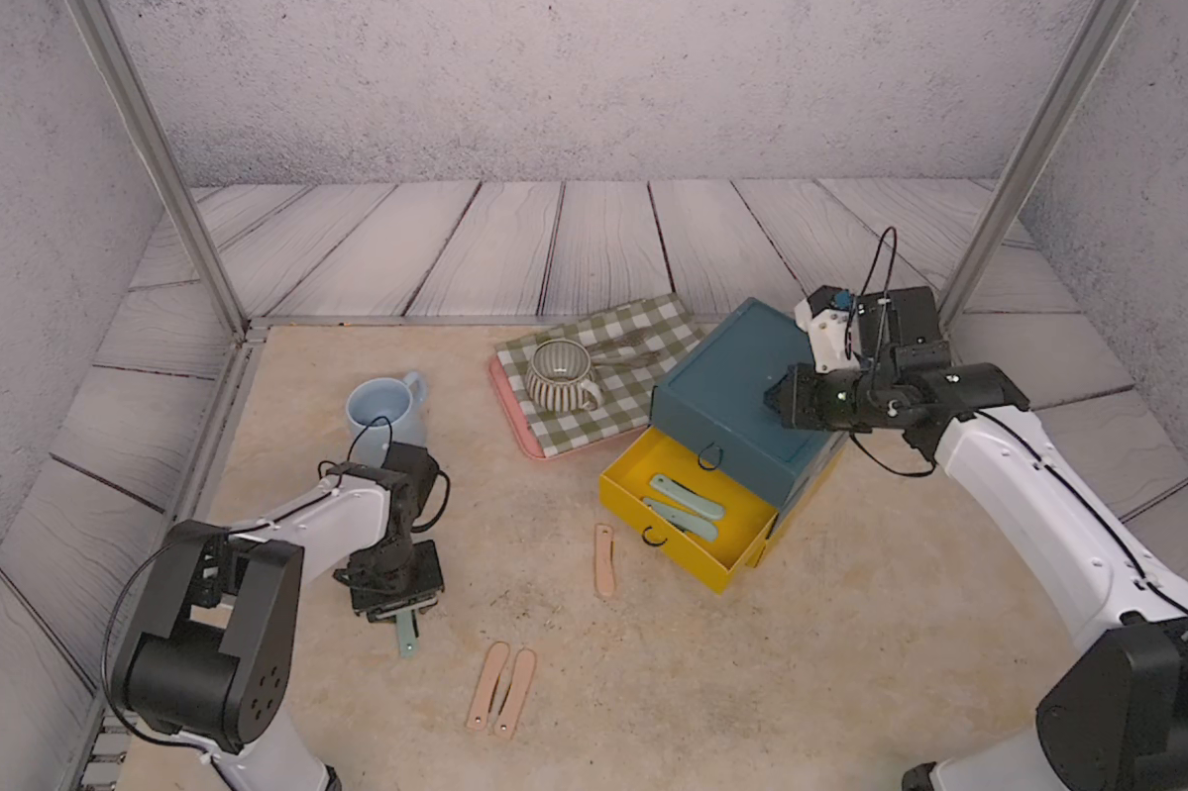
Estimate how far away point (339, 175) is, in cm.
107.4
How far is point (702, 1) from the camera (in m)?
0.89
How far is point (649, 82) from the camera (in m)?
0.97
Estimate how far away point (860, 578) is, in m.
0.94
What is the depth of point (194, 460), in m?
1.12
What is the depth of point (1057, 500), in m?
0.50
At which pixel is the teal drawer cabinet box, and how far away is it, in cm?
(738, 432), 81.2 cm
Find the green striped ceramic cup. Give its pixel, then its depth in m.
(559, 380), 1.060 m
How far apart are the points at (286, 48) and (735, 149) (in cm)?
60.4
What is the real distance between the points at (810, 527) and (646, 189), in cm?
52.6
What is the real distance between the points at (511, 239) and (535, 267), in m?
0.07
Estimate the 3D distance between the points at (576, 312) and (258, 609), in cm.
86.5
